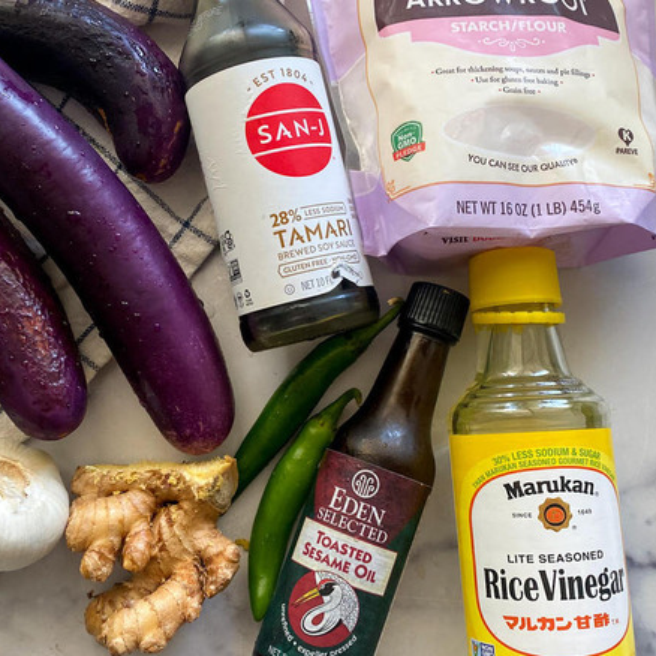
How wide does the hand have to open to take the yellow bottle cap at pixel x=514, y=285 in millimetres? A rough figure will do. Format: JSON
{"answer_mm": 31}
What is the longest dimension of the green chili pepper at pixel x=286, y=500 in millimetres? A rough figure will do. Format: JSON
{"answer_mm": 94}
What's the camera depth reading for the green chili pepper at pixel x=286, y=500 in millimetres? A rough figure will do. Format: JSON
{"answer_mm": 465}
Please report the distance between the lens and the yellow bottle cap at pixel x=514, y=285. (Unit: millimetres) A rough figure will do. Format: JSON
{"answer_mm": 426}
